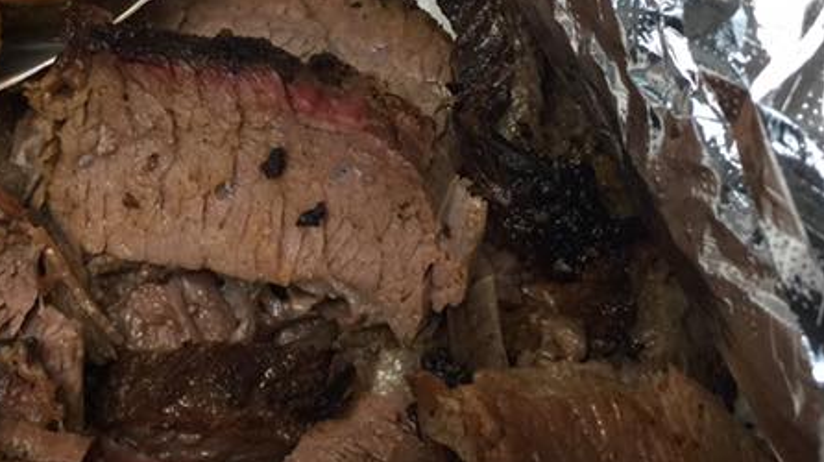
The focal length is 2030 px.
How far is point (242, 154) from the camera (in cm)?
31.6
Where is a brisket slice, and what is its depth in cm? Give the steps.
Pixel: (248, 172)
Edge pixels: (30, 102), (473, 246)
Span in pixels = √((473 - 30)² + (246 - 102)²) = 466 px
True span ≈ 7.3 cm
Distance from the camera = focal length × true span / span in pixels = 2030 × 7.3 / 466 = 31.8 cm
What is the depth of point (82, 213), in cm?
31.6
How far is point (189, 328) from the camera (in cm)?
31.2
